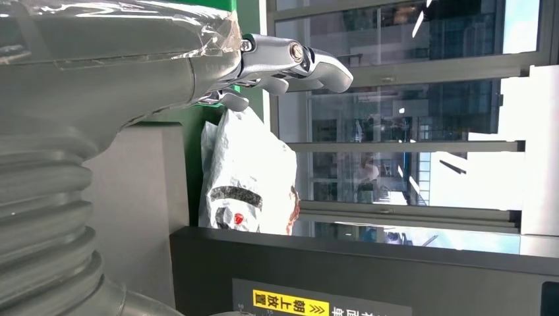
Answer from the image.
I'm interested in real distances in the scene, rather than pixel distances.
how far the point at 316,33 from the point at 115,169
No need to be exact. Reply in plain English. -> Just about 227 centimetres.
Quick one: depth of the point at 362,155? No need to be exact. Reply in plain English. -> Estimated at 221 centimetres.
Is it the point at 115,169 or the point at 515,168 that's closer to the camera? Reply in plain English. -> The point at 115,169 is nearer the lens.
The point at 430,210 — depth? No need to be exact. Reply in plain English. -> I'd say 206 centimetres.
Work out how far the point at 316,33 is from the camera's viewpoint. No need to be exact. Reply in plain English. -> Its depth is about 227 centimetres.
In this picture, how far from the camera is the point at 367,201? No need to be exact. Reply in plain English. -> Around 223 centimetres.
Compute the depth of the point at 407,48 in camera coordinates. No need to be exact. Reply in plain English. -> About 204 centimetres.
